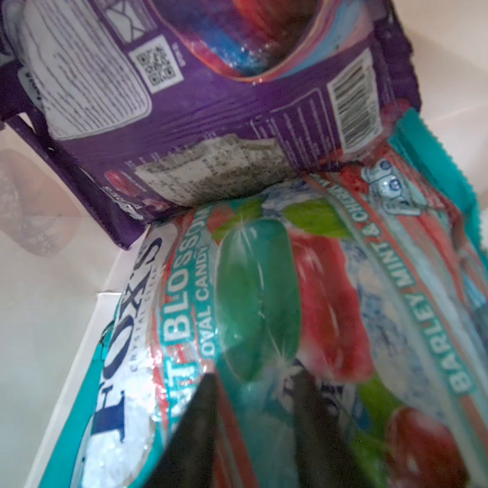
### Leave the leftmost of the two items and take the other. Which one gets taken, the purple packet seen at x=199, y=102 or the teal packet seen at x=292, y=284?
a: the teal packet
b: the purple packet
a

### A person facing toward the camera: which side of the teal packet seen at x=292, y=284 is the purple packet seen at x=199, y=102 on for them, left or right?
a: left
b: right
b

